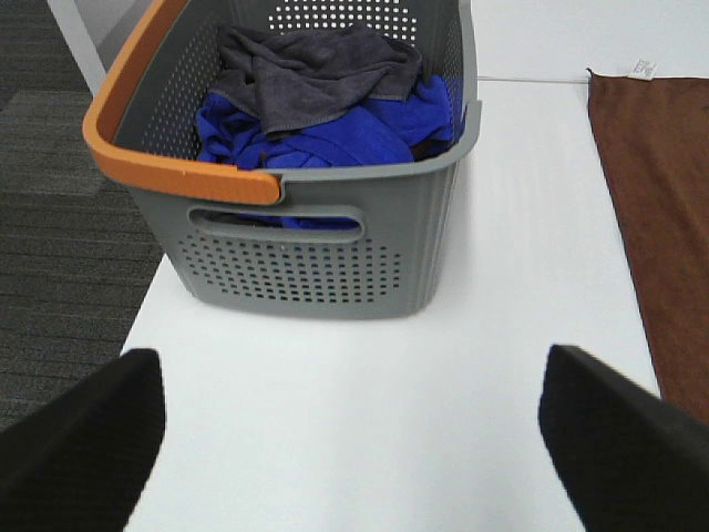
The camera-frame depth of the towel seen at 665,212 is 544 millimetres.
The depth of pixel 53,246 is 1452 millimetres.
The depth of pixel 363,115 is 552 millimetres.
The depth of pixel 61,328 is 1287 millimetres.
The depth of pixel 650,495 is 83 millimetres.
